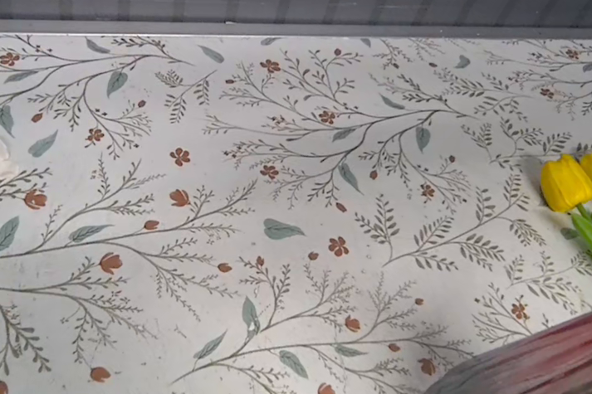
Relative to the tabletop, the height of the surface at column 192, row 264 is 0 millimeters.
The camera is 342 millimeters above the tabletop.
